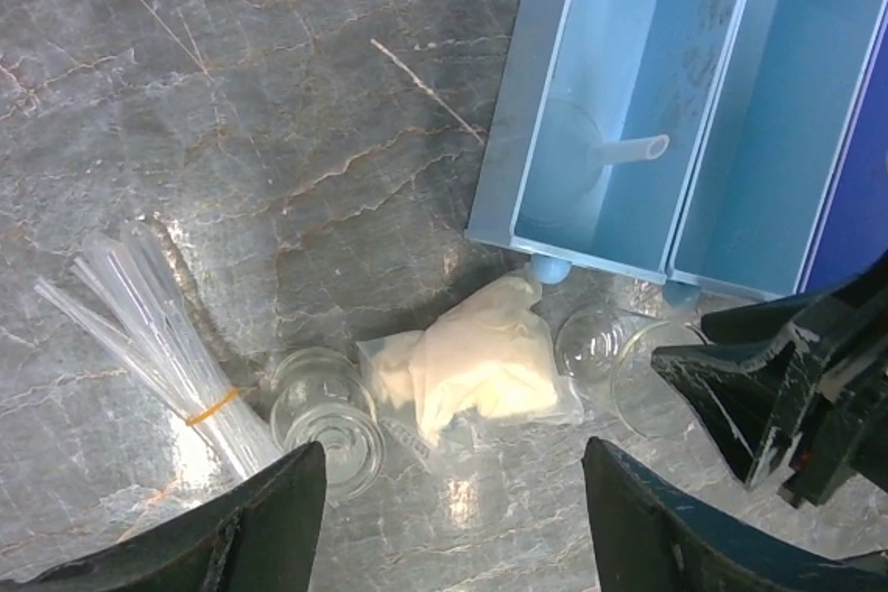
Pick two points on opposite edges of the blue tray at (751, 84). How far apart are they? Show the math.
Real size ≈ 15.9 cm
Edges: (504, 78), (839, 157)
Apparent size = √((839 − 504)² + (157 − 78)²) = 344 px
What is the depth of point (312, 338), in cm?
30.5
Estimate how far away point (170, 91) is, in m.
0.260
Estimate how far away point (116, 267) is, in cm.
24.3
